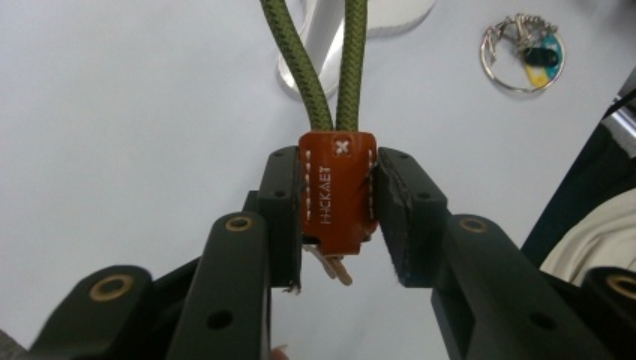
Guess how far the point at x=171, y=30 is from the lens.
28.3 cm
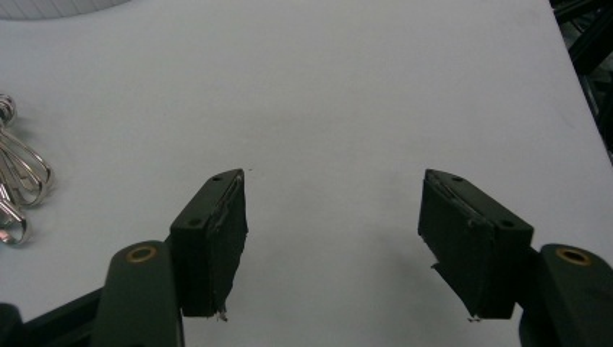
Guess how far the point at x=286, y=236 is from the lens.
12.3 cm
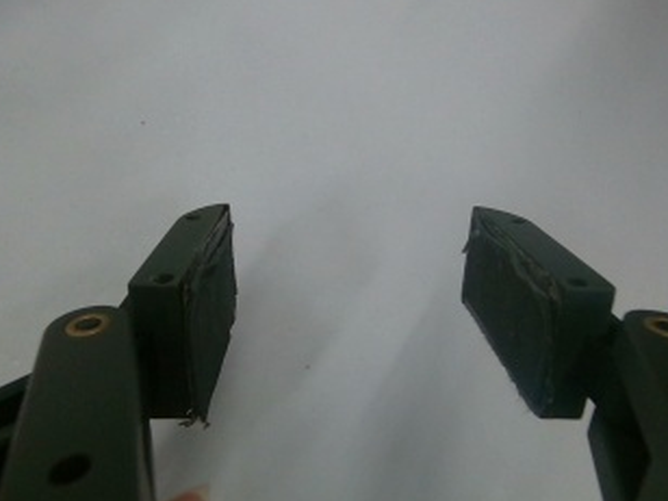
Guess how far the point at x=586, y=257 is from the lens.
16.7 cm
